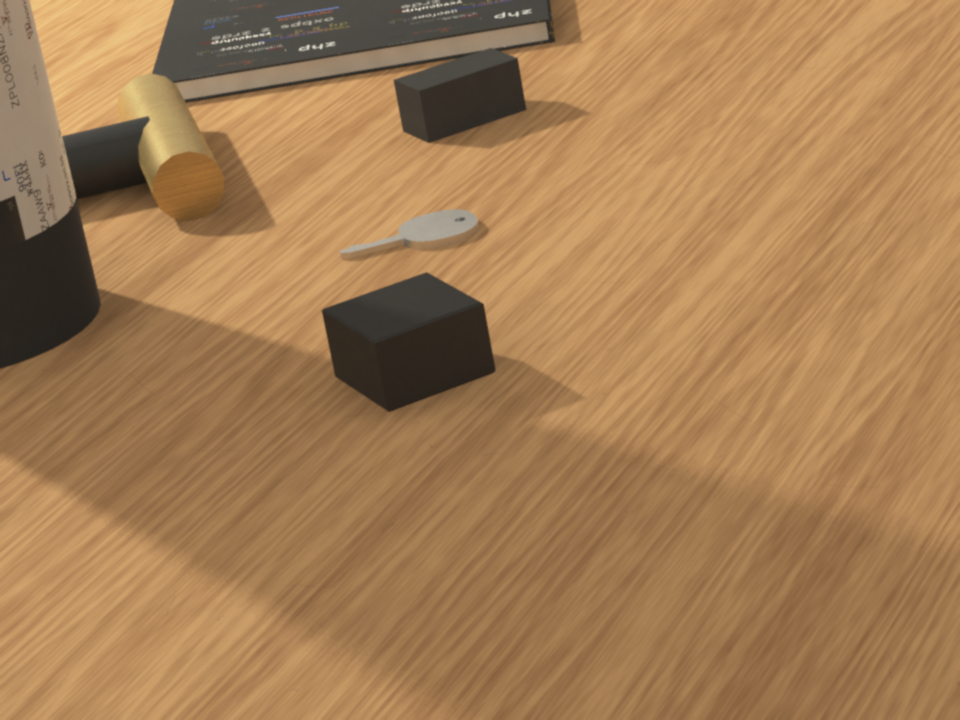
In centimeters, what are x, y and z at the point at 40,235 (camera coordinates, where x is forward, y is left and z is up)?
(96.1, 14.7, 4.2)

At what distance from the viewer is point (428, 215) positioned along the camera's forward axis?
102.1cm

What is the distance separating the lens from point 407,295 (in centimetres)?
89.7

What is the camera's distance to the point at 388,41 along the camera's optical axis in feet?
3.936

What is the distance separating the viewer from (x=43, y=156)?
96.0 centimetres

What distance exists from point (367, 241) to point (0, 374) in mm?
141

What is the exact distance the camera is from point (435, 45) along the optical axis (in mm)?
1197

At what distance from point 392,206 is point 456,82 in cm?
7.9

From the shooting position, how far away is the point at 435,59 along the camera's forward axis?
3.928 ft

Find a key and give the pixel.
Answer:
[424,233]

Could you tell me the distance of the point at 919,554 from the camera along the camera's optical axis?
0.740 m

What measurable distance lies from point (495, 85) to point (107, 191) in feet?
0.508

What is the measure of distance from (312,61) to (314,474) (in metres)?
0.387

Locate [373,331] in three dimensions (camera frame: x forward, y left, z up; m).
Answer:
(0.875, 0.032, 0.009)

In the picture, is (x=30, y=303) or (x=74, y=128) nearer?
(x=30, y=303)

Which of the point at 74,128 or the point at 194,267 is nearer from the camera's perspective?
the point at 194,267

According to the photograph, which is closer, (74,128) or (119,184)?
(119,184)

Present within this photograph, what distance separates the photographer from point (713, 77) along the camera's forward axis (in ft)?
3.671

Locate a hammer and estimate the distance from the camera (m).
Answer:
[149, 152], 1.079 m
